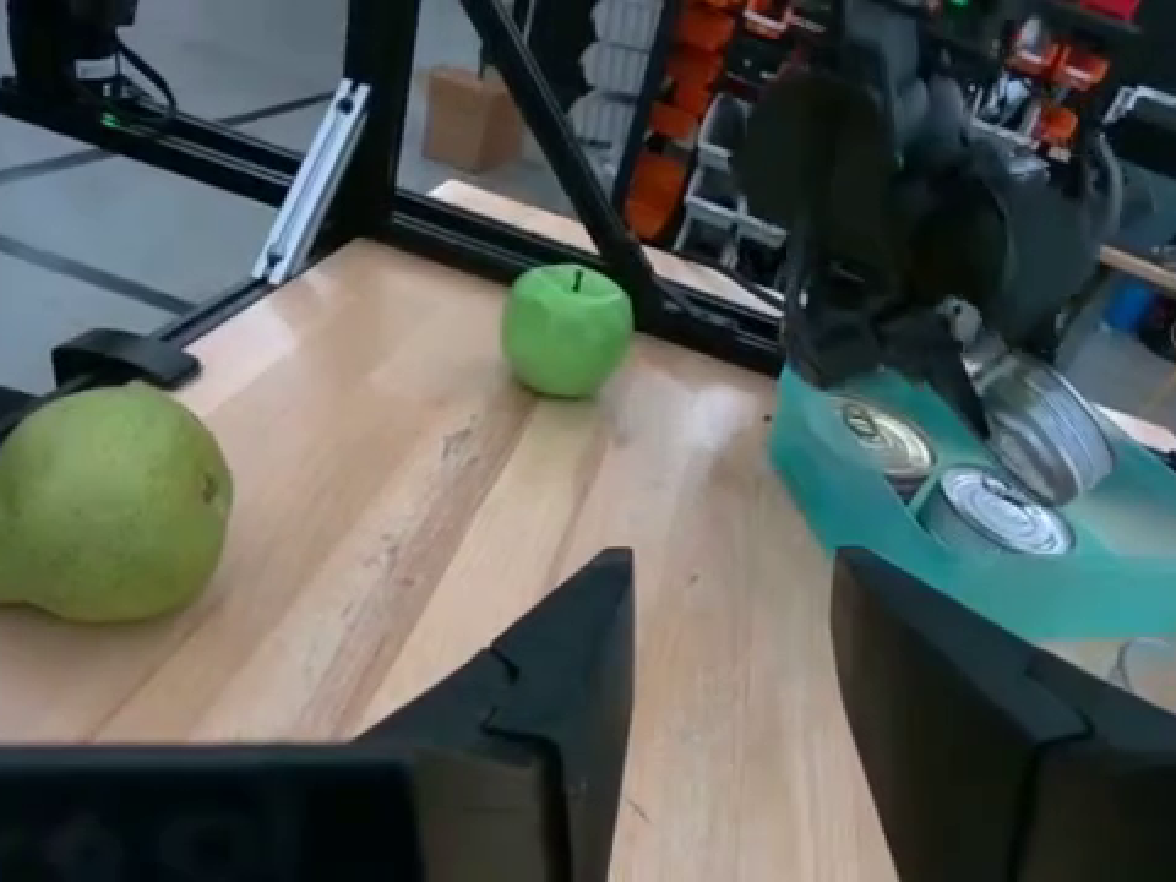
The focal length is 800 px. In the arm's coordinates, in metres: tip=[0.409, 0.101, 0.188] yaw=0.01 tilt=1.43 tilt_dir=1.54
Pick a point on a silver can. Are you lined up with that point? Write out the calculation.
Silver can: pixel (983, 515)
Where the gripper would land if it went straight down: below the image
Offset right in the image ≈ 0.215 m
Offset up in the image ≈ 0.283 m
Image right, in the arm's axes = (cos(yaw), sin(yaw)) = (cos(0.01), sin(0.01)) = (1.000, 0.010)
Image up, in the arm's axes = (-sin(yaw), cos(yaw)) = (-0.010, 1.000)
Move = offset right × image right + offset up × image up = 0.215 × (1.000, 0.010) + 0.283 × (-0.010, 1.000) = (0.212, 0.285) m
Goal = tip + move = (0.409, 0.101) + (0.212, 0.285) = (0.621, 0.386) m
Distance to move = √(0.212² + 0.285²) = 0.355 m
Lined up (within 0.02 m)? 0.355 ≥ 0.02, so no
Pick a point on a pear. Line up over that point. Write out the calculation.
Pear: pixel (79, 535)
Where the gripper would land if it went straight down: below the image
Offset right in the image ≈ -0.163 m
Offset up in the image ≈ 0.114 m
Image right, in the arm's axes = (cos(yaw), sin(yaw)) = (cos(0.01), sin(0.01)) = (1.000, 0.010)
Image up, in the arm's axes = (-sin(yaw), cos(yaw)) = (-0.010, 1.000)
Move = offset right × image right + offset up × image up = -0.163 × (1.000, 0.010) + 0.114 × (-0.010, 1.000) = (-0.164, 0.112) m
Goal = tip + move = (0.409, 0.101) + (-0.164, 0.112) = (0.245, 0.213) m
Distance to move = √((-0.164)² + 0.112²) = 0.199 m
Lined up to begin with (within 0.02 m)? 0.199 ≥ 0.02, so no
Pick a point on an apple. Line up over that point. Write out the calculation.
Apple: pixel (569, 307)
Where the gripper would land if it went straight down: below the image
Offset right in the image ≈ -0.035 m
Offset up in the image ≈ 0.350 m
Image right, in the arm's axes = (cos(yaw), sin(yaw)) = (cos(0.01), sin(0.01)) = (1.000, 0.010)
Image up, in the arm's axes = (-sin(yaw), cos(yaw)) = (-0.010, 1.000)
Move = offset right × image right + offset up × image up = -0.035 × (1.000, 0.010) + 0.350 × (-0.010, 1.000) = (-0.039, 0.350) m
Goal = tip + move = (0.409, 0.101) + (-0.039, 0.350) = (0.370, 0.451) m
Distance to move = √((-0.039)² + 0.350²) = 0.352 m
Lined up to begin with (within 0.02 m)? 0.352 ≥ 0.02, so no
